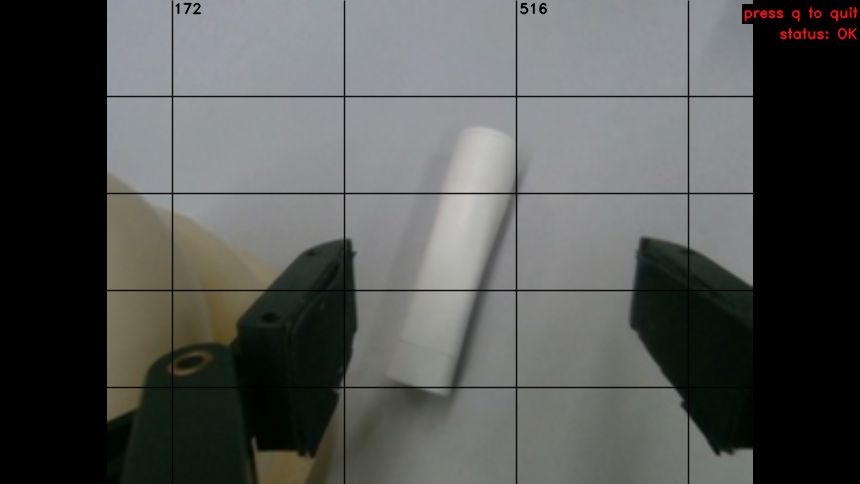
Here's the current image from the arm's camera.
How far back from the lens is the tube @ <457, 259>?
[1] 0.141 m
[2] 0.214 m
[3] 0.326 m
[1]
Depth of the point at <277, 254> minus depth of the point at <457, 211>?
0.025 m
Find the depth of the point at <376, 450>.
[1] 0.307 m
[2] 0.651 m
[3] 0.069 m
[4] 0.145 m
[4]
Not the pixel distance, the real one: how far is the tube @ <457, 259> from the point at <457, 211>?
0.016 m
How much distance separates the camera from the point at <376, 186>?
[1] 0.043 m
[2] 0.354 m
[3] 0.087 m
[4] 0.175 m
[4]
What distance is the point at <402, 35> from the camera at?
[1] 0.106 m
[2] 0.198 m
[2]
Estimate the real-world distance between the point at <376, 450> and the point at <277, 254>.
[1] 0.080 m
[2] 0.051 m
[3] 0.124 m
[1]
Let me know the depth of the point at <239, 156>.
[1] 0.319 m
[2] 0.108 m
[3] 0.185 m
[3]
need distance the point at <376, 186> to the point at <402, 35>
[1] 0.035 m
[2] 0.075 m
[2]
